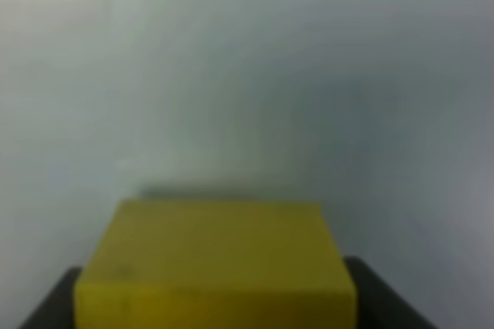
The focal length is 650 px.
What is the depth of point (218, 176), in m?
0.15
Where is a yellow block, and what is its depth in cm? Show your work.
Pixel: (201, 295)
Edges: (75, 295), (354, 295)
Span in pixels = 354 - 75 = 279 px
Actual span ≈ 4.1 cm
Distance = focal length * actual span / span in pixels = 650 * 4.1 / 279 = 9.6 cm
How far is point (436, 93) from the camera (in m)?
0.15
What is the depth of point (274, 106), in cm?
14.5
